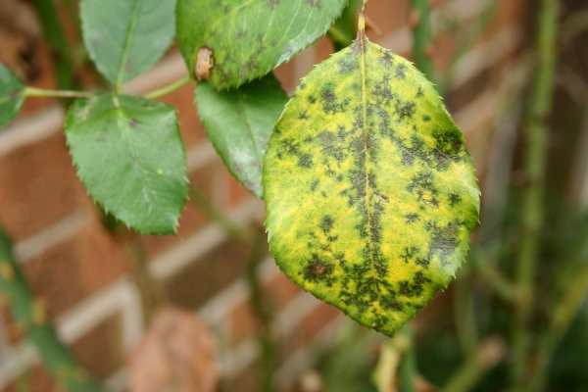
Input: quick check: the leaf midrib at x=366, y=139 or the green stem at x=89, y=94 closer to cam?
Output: the leaf midrib
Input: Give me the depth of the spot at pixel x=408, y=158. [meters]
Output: 0.225 m
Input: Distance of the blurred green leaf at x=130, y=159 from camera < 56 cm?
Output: yes
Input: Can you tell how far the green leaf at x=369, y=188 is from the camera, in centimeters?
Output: 22.5 cm
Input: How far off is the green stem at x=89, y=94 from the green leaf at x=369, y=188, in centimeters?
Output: 7.3 cm
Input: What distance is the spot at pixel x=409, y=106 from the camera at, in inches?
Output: 8.9 in
